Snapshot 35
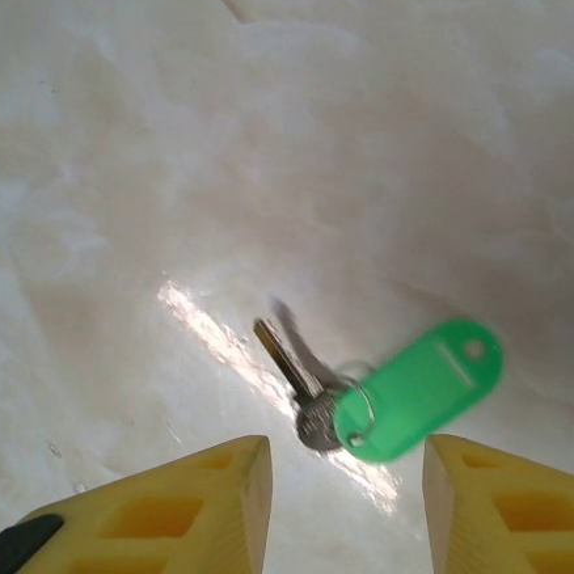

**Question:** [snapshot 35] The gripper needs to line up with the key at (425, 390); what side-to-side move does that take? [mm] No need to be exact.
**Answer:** right: 20 millimeters

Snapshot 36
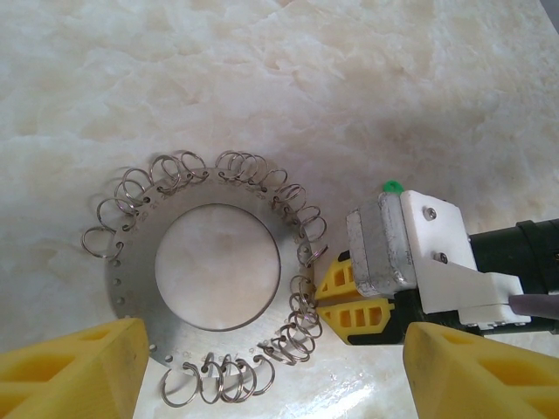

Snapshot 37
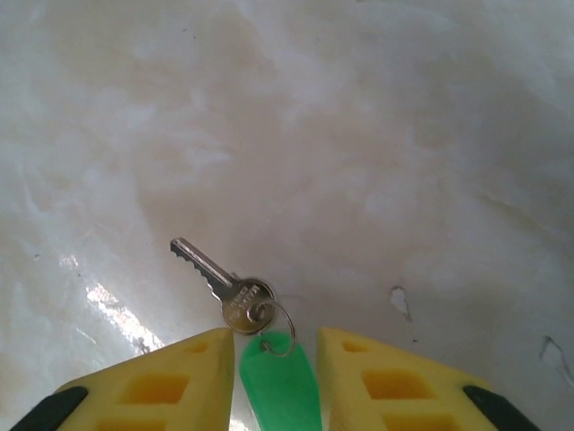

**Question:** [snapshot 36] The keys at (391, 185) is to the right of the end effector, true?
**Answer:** yep

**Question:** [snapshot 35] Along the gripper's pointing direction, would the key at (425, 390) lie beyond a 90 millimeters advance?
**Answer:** nope

